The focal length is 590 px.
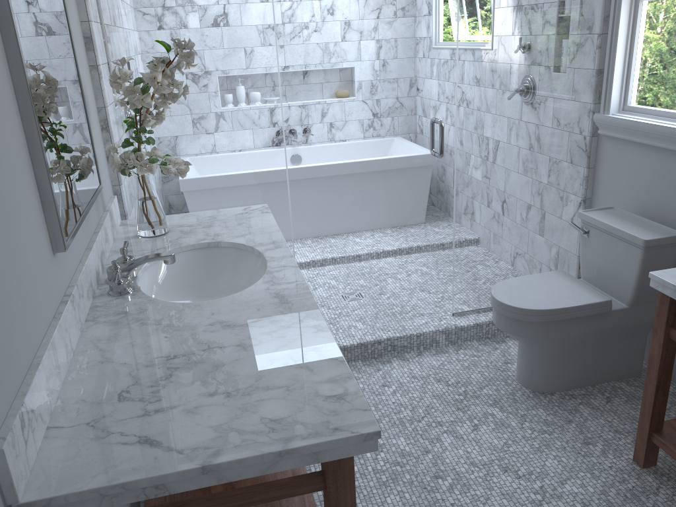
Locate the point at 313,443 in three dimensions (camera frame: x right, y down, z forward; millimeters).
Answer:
(-45, 343, 1058)

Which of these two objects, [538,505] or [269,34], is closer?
[538,505]

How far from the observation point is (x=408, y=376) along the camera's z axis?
2.82 metres

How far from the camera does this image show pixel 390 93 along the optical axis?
665 centimetres

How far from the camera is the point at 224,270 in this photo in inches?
82.9

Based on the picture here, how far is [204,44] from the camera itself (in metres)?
6.51

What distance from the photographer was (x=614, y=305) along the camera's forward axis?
8.30ft

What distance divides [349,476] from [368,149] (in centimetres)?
553

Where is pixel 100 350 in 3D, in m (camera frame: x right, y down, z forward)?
(-0.58, 0.24, 1.42)

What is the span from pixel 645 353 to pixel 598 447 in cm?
76

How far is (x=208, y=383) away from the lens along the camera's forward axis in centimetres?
126

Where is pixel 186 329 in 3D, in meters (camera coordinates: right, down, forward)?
(-0.39, 0.19, 1.50)

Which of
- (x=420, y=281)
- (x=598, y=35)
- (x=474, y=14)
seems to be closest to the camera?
(x=598, y=35)

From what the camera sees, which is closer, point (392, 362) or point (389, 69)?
point (392, 362)

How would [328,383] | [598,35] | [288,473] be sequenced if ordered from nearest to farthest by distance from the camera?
[328,383]
[288,473]
[598,35]

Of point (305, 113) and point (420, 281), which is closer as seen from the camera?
point (420, 281)

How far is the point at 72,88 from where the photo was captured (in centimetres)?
180

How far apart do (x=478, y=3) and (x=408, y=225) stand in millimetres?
2556

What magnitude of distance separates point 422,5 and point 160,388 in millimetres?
6467

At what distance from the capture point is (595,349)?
2607 mm

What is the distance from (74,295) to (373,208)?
14.7 ft

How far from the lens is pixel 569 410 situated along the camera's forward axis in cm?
251

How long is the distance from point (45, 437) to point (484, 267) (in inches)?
193
